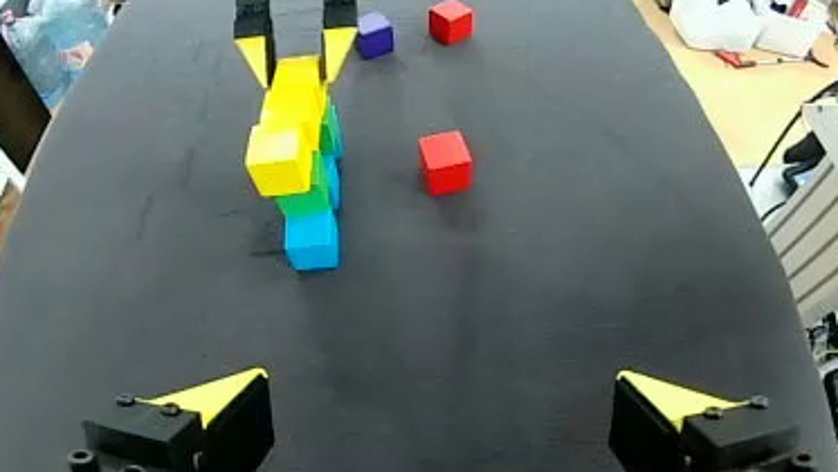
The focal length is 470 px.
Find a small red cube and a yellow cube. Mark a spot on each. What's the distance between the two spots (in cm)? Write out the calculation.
Small red cube: pixel (445, 151), depth ~ 32.8 cm
Yellow cube: pixel (279, 156), depth ~ 25.1 cm
Offset in the image plane ~ 9.3 cm
Depth offset = 32.8 - 25.1 = 7.7 cm
Total distance = sqrt(offset in the image plane**2 + depth offset**2) = sqrt(9.3**2 + 7.7**2) = 12.1 cm
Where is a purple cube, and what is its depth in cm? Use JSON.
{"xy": [376, 32], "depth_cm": 41.3}
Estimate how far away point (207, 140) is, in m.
0.38
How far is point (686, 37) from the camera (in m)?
1.73
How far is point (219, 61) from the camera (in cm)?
44.0
